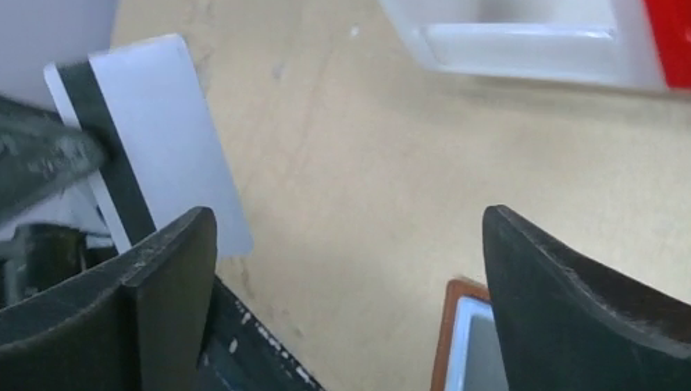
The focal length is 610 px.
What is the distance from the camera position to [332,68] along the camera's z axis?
39.4 cm

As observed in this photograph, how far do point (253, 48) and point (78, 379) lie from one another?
0.412 metres

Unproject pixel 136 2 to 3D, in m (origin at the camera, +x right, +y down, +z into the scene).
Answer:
(-0.222, -0.206, 0.631)

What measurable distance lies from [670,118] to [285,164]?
0.262 meters

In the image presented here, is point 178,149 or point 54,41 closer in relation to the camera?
point 178,149

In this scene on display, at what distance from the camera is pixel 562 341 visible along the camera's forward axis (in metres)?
0.095

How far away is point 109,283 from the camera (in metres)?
0.096

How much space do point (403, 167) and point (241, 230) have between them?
0.456ft

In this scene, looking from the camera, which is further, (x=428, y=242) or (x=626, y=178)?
(x=428, y=242)

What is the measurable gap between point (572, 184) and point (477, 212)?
0.054 metres

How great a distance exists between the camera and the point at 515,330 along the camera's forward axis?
0.401ft

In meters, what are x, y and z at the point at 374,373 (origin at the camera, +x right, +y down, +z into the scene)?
(0.018, 0.106, 0.370)

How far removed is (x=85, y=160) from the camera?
21.6 centimetres

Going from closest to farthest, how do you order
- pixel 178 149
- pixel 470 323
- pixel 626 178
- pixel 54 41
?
pixel 178 149, pixel 626 178, pixel 470 323, pixel 54 41

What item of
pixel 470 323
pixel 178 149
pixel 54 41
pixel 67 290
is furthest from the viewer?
pixel 54 41

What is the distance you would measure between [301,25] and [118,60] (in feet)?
0.745

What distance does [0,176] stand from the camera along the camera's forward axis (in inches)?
8.57

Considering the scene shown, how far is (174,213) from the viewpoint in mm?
227

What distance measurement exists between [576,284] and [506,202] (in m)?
0.210

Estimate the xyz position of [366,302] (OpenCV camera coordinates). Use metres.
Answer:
(0.013, 0.065, 0.374)

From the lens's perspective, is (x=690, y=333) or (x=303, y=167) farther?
(x=303, y=167)

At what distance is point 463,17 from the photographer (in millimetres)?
296

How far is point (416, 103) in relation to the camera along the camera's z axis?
340 millimetres
